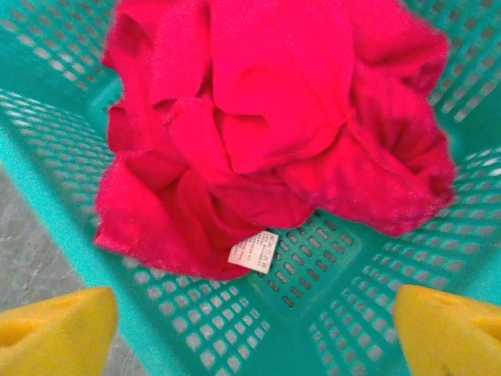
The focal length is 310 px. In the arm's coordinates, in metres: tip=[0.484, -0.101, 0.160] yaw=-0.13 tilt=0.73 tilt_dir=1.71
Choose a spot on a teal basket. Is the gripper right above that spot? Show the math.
Teal basket: pixel (329, 313)
Going straight down, the gripper lands at: (298, 277)
Offset right in the image ≈ 0.021 m
Offset up in the image ≈ -0.021 m
Image right, in the arm's axes = (cos(yaw), sin(yaw)) = (cos(-0.13), sin(-0.13)) = (0.992, -0.130)
Image up, in the arm's axes = (-sin(yaw), cos(yaw)) = (0.130, 0.992)
Move = offset right × image right + offset up × image up = 0.021 × (0.992, -0.130) + (-0.021) × (0.130, 0.992) = (0.018, -0.024) m
New position = tip + move = (0.484, -0.101) + (0.018, -0.024) = (0.502, -0.125) m
Length of the move = √(0.018² + (-0.024)²) = 0.030 m
Lined up (within 0.02 m)? 0.030 ≥ 0.02, so no
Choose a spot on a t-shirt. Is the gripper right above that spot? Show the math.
T-shirt: pixel (266, 117)
Going straight down, the gripper lands at: (298, 277)
Offset right in the image ≈ -0.005 m
Offset up in the image ≈ 0.087 m
Image right, in the arm's axes = (cos(yaw), sin(yaw)) = (cos(-0.13), sin(-0.13)) = (0.992, -0.130)
Image up, in the arm's axes = (-sin(yaw), cos(yaw)) = (0.130, 0.992)
Move = offset right × image right + offset up × image up = -0.005 × (0.992, -0.130) + 0.087 × (0.130, 0.992) = (0.006, 0.087) m
New position = tip + move = (0.484, -0.101) + (0.006, 0.087) = (0.490, -0.014) m
Length of the move = √(0.006² + 0.087²) = 0.087 m
Lined up (within 0.02 m)? 0.087 ≥ 0.02, so no
